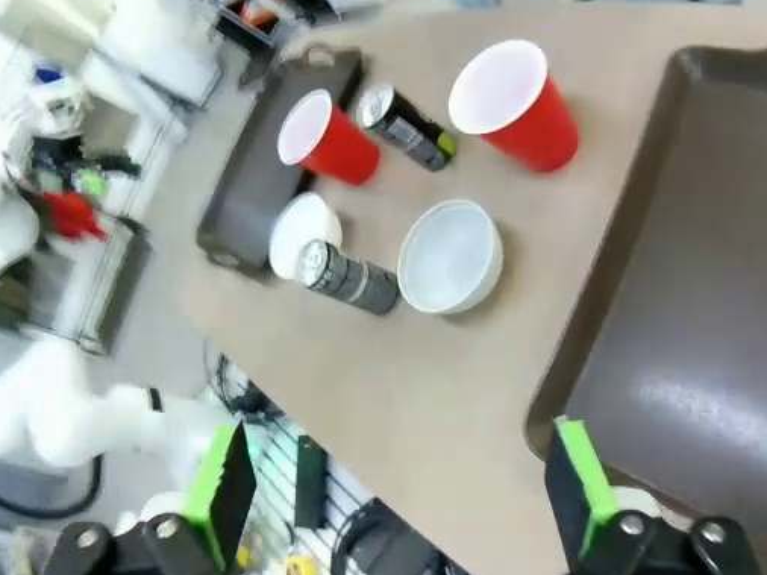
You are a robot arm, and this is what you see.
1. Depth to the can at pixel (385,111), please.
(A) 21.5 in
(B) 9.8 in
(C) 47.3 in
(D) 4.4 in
(A)
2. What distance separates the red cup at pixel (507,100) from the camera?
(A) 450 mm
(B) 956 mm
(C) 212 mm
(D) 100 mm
(A)
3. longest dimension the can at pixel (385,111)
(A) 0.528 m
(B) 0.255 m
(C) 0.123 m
(C)
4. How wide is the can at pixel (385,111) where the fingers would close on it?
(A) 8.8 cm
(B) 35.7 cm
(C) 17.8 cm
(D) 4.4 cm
(D)
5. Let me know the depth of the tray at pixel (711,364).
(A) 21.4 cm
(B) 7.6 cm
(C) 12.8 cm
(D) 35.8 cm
(D)
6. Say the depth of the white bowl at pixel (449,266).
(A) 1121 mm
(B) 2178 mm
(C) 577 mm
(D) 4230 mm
(C)
